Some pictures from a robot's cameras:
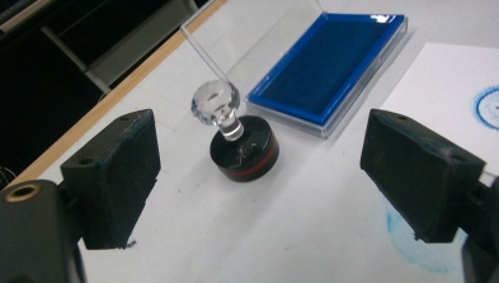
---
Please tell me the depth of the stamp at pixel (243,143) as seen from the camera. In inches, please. Estimated at 8.2 inches.
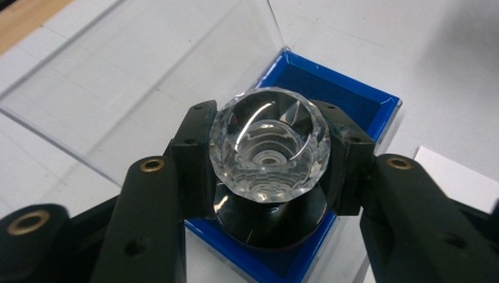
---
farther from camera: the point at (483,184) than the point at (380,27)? No
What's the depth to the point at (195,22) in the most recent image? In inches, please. Somewhere near 9.1 inches.
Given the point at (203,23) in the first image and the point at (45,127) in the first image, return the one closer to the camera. Closer: the point at (203,23) in the first image
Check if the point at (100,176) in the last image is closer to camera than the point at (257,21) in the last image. Yes
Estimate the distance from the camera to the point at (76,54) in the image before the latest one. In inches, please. Maybe 55.6 inches.
